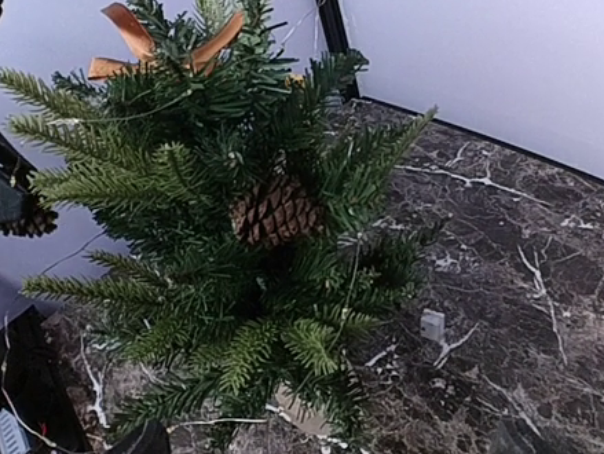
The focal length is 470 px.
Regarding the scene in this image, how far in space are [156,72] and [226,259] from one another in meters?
0.104

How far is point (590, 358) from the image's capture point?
1.319 feet

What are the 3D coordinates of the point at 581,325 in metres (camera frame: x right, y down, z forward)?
(0.294, 0.107, 0.432)

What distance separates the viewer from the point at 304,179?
0.801ft

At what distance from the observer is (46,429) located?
1.632ft

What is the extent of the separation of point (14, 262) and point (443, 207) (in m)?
0.649

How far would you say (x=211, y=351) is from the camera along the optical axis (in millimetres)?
240

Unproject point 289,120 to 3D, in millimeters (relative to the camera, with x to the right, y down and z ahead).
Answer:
(-7, -56, 245)

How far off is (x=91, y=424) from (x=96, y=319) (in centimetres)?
17.0

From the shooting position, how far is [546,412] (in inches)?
15.01

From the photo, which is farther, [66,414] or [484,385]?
[66,414]

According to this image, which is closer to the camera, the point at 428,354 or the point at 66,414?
the point at 428,354

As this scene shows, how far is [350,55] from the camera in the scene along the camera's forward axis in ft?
0.809

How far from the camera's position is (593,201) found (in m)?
0.546

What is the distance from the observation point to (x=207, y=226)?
24.1 cm

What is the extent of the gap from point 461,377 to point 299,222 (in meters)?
0.306

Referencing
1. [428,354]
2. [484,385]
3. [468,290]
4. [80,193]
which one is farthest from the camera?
[468,290]

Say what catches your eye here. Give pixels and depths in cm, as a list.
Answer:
- orange ribbon (125, 24): 21.5 cm
- pine cone (273, 212): 22.1 cm
